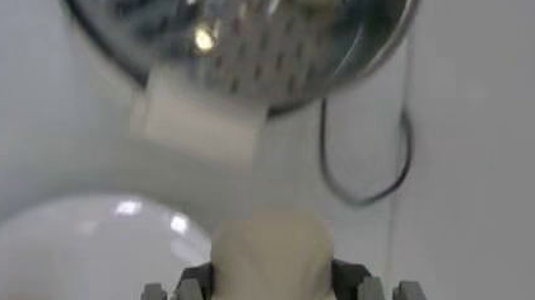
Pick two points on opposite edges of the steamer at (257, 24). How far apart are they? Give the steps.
Physical span ≈ 25.1 cm
Edge pixels: (79, 24), (409, 24)
Span in pixels = 409 − 79 = 330 px
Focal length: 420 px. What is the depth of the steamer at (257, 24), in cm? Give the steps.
Distance from the camera = focal length × physical span ÷ span in pixels = 420 × 25.1 ÷ 330 = 31.9 cm
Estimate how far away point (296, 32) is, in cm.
37.4
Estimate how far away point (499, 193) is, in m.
0.653
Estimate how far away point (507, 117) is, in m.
0.668
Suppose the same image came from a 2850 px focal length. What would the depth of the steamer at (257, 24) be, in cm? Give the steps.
Distance from the camera = focal length × physical span ÷ span in pixels = 2850 × 25.1 ÷ 330 = 216.8 cm
